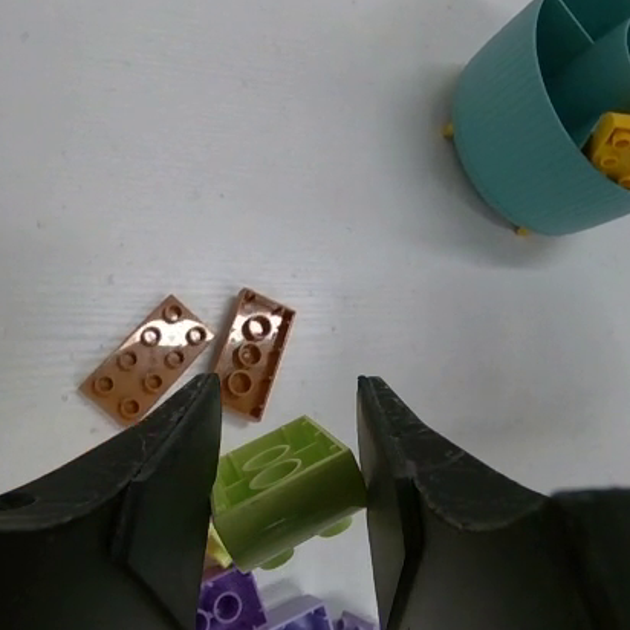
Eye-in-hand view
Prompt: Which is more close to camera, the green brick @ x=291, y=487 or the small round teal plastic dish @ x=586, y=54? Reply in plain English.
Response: Between the green brick @ x=291, y=487 and the small round teal plastic dish @ x=586, y=54, the one that comes first in depth is the green brick.

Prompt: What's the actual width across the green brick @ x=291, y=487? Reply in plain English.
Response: The span of the green brick @ x=291, y=487 from edge to edge is 3.3 cm.

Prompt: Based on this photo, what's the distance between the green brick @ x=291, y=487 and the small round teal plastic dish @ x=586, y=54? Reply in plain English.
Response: As the crow flies, the green brick @ x=291, y=487 to the small round teal plastic dish @ x=586, y=54 is 35.0 cm.

